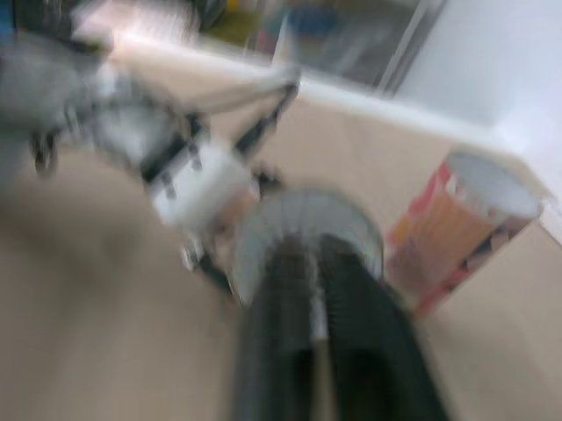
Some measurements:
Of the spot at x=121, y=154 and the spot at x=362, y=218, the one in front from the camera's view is the spot at x=362, y=218.
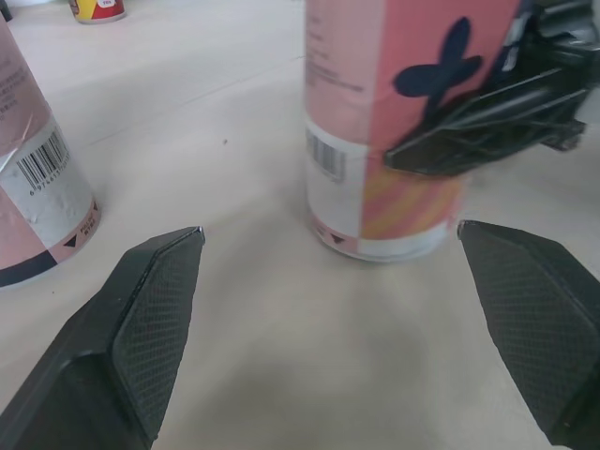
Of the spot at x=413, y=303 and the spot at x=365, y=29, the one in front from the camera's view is the spot at x=365, y=29.
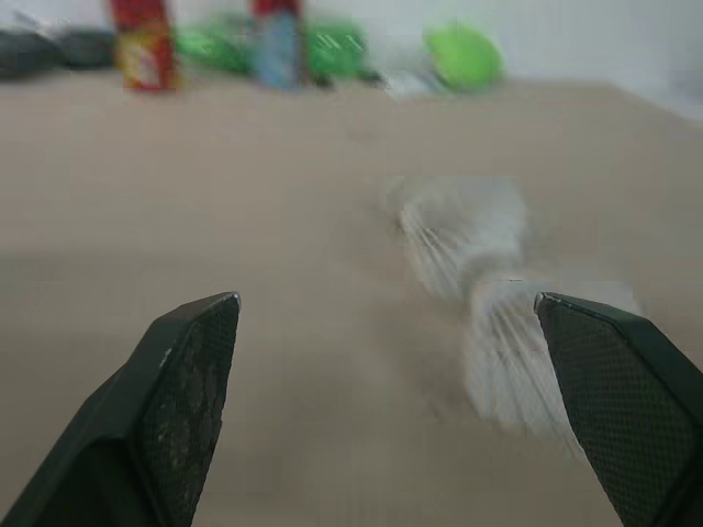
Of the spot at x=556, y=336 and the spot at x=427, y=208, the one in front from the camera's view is the spot at x=556, y=336.
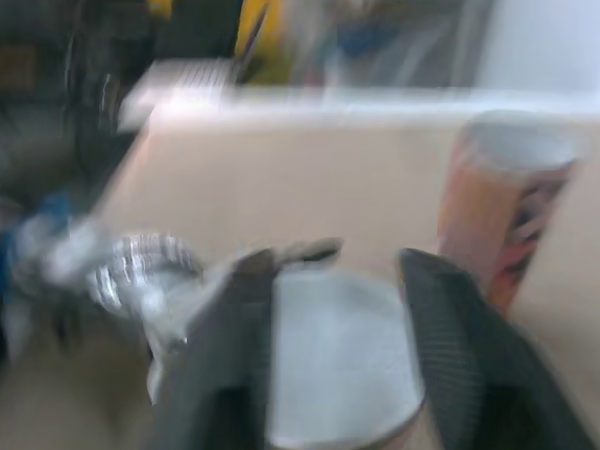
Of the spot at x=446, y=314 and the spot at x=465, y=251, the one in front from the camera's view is the spot at x=446, y=314.
